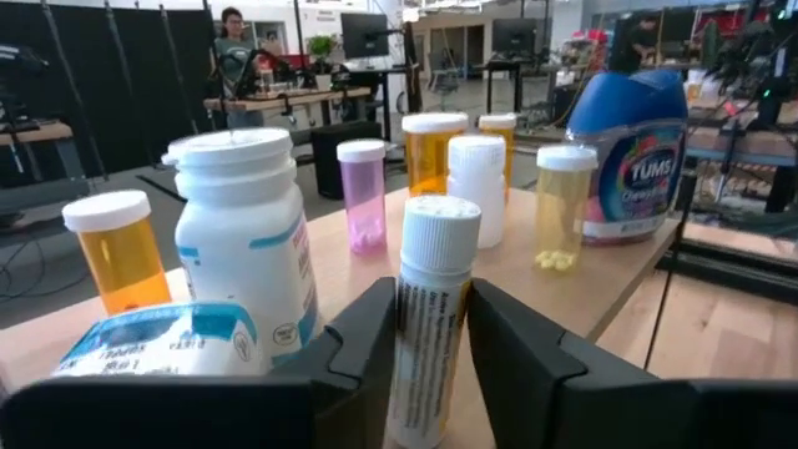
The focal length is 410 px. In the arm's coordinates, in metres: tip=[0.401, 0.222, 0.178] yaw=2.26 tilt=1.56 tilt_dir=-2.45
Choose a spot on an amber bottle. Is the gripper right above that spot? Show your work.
Amber bottle: pixel (116, 247)
Spot straight below the gripper: (438, 298)
Gap right in the image ≈ -0.114 m
Gap up in the image ≈ 0.038 m
Image right, in the arm's axes = (cos(yaw), sin(yaw)) = (cos(2.26), sin(2.26)) = (-0.636, 0.772)
Image up, in the arm's axes = (-sin(yaw), cos(yaw)) = (-0.772, -0.636)
Move = gap right × image right + gap up × image up = -0.114 × (-0.636, 0.772) + 0.038 × (-0.772, -0.636) = (0.043, -0.112) m
New position = tip + move = (0.401, 0.222) + (0.043, -0.112) = (0.444, 0.110) m
Distance to move = √(0.043² + (-0.112)²) = 0.120 m
Lined up (within 0.02 m)? 0.120 ≥ 0.02, so no
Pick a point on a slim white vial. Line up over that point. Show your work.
Slim white vial: pixel (427, 317)
Spot straight below the gripper: (438, 298)
Gap right in the image ≈ -0.003 m
Gap up in the image ≈ -0.010 m
Image right, in the arm's axes = (cos(yaw), sin(yaw)) = (cos(2.26), sin(2.26)) = (-0.636, 0.772)
Image up, in the arm's axes = (-sin(yaw), cos(yaw)) = (-0.772, -0.636)
Move = gap right × image right + gap up × image up = -0.003 × (-0.636, 0.772) + (-0.010) × (-0.772, -0.636) = (0.010, 0.004) m
New position = tip + move = (0.401, 0.222) + (0.010, 0.004) = (0.411, 0.226) m
Distance to move = √(0.010² + 0.004²) = 0.011 m
Lined up to begin with (within 0.02 m)? 0.011 < 0.02, so yes
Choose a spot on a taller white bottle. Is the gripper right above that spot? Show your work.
Taller white bottle: pixel (243, 243)
Spot straight below the gripper: (438, 298)
Gap right in the image ≈ -0.060 m
Gap up in the image ≈ 0.023 m
Image right, in the arm's axes = (cos(yaw), sin(yaw)) = (cos(2.26), sin(2.26)) = (-0.636, 0.772)
Image up, in the arm's axes = (-sin(yaw), cos(yaw)) = (-0.772, -0.636)
Move = gap right × image right + gap up × image up = -0.060 × (-0.636, 0.772) + 0.023 × (-0.772, -0.636) = (0.020, -0.061) m
New position = tip + move = (0.401, 0.222) + (0.020, -0.061) = (0.421, 0.161) m
Distance to move = √(0.020² + (-0.061)²) = 0.064 m
Lined up (within 0.02 m)? 0.064 ≥ 0.02, so no
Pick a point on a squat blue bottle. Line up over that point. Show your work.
Squat blue bottle: pixel (630, 155)
Spot straight below the gripper: (438, 298)
Gap right in the image ≈ 0.109 m
Gap up in the image ≈ 0.114 m
Image right, in the arm's axes = (cos(yaw), sin(yaw)) = (cos(2.26), sin(2.26)) = (-0.636, 0.772)
Image up, in the arm's axes = (-sin(yaw), cos(yaw)) = (-0.772, -0.636)
Move = gap right × image right + gap up × image up = 0.109 × (-0.636, 0.772) + 0.114 × (-0.772, -0.636) = (-0.157, 0.012) m
New position = tip + move = (0.401, 0.222) + (-0.157, 0.012) = (0.244, 0.234) m
Distance to move = √((-0.157)² + 0.012²) = 0.157 m
Lined up to begin with (within 0.02 m)? 0.157 ≥ 0.02, so no
